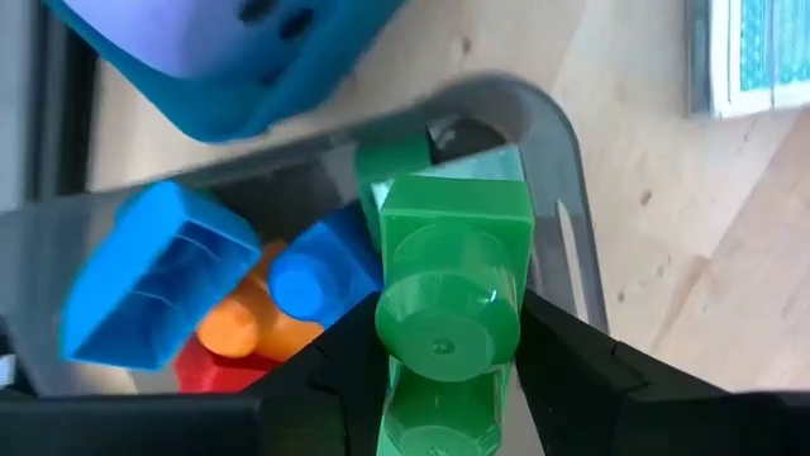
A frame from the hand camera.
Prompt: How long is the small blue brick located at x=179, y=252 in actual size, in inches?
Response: Around 2.8 in.

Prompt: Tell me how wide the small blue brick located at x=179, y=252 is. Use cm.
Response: Around 4.5 cm.

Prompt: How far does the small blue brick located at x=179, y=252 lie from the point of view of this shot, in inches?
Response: Around 5.7 in.

